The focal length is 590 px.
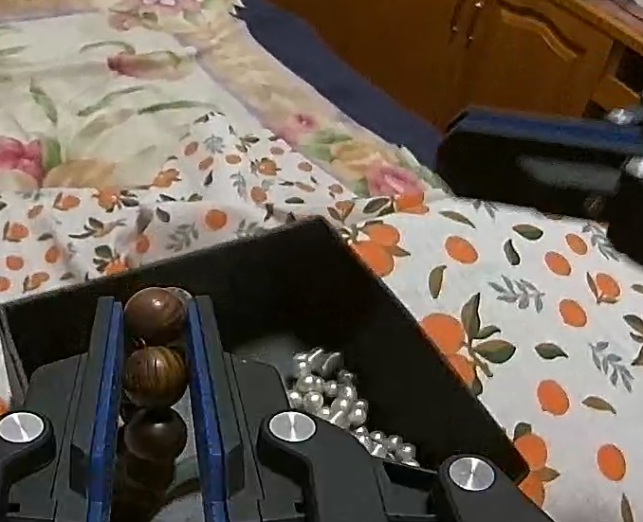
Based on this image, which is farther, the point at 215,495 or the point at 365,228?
the point at 365,228

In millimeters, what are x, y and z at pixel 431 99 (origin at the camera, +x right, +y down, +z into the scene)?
(312, -421, 1537)

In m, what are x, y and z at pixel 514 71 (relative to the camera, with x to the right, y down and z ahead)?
(0.489, -0.429, 1.317)

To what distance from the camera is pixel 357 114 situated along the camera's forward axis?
38.53 inches

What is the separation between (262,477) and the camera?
80 mm

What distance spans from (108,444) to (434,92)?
5.091 ft

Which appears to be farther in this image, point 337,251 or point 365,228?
point 365,228

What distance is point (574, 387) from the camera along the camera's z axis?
284 millimetres

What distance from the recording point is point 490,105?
1.401 m

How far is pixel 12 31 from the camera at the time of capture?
91.1 cm

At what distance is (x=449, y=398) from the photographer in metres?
0.197

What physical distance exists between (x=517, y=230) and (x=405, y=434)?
191 millimetres

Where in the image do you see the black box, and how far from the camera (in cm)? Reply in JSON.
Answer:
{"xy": [356, 274], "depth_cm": 22.0}

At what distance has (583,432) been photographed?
0.872 ft

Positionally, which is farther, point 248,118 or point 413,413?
point 248,118

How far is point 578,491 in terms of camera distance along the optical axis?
0.791 ft

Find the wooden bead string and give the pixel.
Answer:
(155, 368)

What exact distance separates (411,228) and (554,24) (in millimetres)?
1127

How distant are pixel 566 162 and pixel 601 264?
0.919ft
